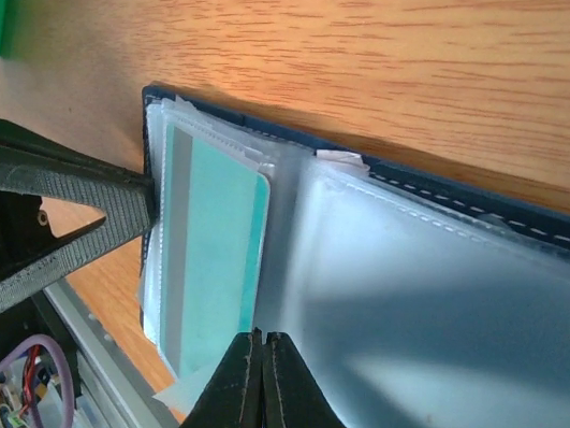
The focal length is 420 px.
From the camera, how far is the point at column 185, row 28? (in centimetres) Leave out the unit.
12.4
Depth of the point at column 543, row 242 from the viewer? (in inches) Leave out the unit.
2.5
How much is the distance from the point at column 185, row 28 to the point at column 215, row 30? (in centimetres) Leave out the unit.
1.6
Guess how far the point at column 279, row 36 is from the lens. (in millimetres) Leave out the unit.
97
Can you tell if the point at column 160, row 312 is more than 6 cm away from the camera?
yes
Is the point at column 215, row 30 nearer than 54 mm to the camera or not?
no
